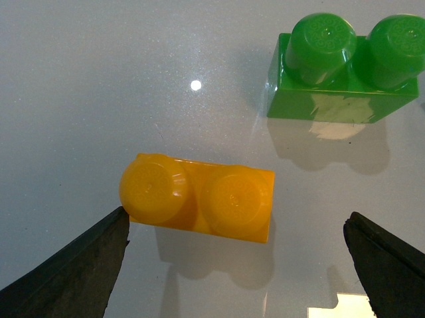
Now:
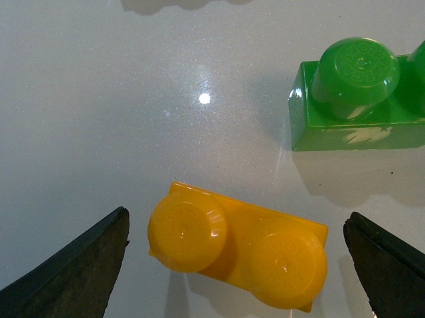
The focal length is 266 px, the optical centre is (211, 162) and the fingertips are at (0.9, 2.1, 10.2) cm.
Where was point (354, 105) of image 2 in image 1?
[318, 70]
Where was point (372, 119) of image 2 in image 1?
[333, 87]
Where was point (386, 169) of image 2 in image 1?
[345, 139]
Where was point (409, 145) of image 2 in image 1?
[366, 118]
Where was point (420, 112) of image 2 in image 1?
[373, 85]
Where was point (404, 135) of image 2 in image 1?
[360, 105]
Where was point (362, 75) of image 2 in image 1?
[325, 43]
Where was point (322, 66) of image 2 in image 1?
[294, 35]
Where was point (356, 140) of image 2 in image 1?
[320, 108]
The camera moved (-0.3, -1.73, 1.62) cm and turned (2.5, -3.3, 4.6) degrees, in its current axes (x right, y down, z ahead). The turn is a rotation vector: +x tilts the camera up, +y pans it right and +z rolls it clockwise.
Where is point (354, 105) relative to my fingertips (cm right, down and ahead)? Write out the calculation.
In image 1: (318, 70)
Lens distortion: small
Without the rotation = (318, 70) rotated by (-2.5, 3.3, -4.6) degrees = (327, 72)
Shift in y = 72 − 105 = -33 px
Pixels from centre = 72 − 162 = -90 px
Depth = (focal length × move down − pixels from centre × move ahead) / shift = (266 × (-1.73) − (-90) × 1.62) / (-33) = (-460.18 − (-145.8)) / (-33) = -314.38 / (-33) = 9.5 cm
Right of the camera = (x − centre x) × depth / focal length = (354 − 211) × 9.5 / 266 = 5.1 cm
Down from the camera = (y − centre y) × depth / focal length = (105 − 162) × 9.5 / 266 = -2.0 cm
From the fingertips = (right, down, depth) − fingertips = (5.1, -2.0, 9.5) − (0.9, 2.1, 10.2) = (4.2, -4.1, -0.7) cm
Between the fingers? no
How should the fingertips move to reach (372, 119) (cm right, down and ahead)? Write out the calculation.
In image 1: (333, 87)
Lens distortion: small
Without the rotation = (333, 87) rotated by (-2.5, 3.3, -4.6) degrees = (344, 87)
Shift in y = 87 − 119 = -32 px
Pixels from centre = 87 − 162 = -75 px
Depth = (focal length × move down − pixels from centre × move ahead) / shift = (266 × (-1.73) − (-75) × 1.62) / (-32) = (-460.18 − (-121.5)) / (-32) = -338.68 / (-32) = 10.6 cm
Right of the camera = (x − centre x) × depth / focal length = (372 − 211) × 10.6 / 266 = 6.4 cm
Down from the camera = (y − centre y) × depth / focal length = (119 − 162) × 10.6 / 266 = -1.7 cm
From the fingertips = (right, down, depth) − fingertips = (6.4, -1.7, 10.6) − (0.9, 2.1, 10.2) = (5.5, -3.8, 0.4) cm
Between the fingers? no
